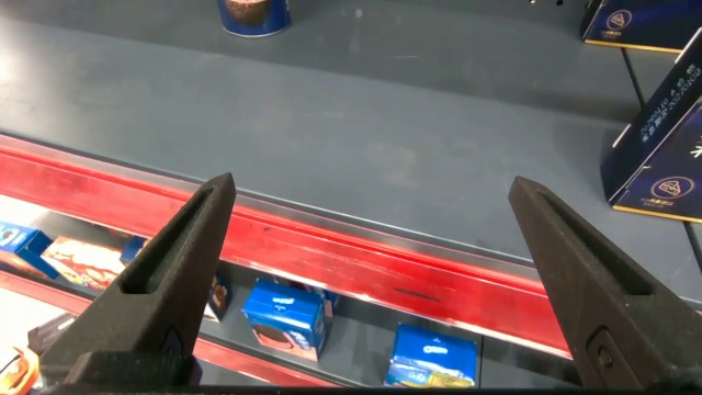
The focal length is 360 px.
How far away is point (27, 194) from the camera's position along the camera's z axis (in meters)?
0.24

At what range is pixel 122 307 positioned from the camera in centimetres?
6.9

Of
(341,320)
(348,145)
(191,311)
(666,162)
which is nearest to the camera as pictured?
(191,311)

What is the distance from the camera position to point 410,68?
0.26 meters

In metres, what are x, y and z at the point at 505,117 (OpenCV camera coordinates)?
(0.099, -0.051, 0.229)

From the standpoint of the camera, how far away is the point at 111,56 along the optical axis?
27.7cm

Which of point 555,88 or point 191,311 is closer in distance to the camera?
point 191,311

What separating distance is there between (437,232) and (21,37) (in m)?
0.36

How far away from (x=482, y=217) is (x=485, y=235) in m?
0.01

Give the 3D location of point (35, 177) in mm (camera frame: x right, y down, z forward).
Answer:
(-199, -13, 224)

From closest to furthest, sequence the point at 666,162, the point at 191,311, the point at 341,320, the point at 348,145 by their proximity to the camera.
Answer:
the point at 191,311 < the point at 666,162 < the point at 348,145 < the point at 341,320

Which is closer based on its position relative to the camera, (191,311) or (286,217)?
(191,311)

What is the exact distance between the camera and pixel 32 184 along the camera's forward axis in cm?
22.9

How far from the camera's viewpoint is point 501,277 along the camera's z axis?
169 millimetres

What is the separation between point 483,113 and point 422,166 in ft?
0.21

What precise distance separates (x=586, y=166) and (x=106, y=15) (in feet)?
1.29

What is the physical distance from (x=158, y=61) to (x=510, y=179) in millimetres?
263

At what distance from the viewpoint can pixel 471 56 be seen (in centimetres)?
27.2

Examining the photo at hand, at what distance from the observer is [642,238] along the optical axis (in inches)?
6.97

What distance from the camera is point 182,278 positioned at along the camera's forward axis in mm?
81

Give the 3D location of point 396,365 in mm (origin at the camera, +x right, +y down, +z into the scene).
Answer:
(50, 183, 387)

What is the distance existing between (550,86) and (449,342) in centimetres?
27.7

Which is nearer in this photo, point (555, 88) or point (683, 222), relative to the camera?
point (683, 222)
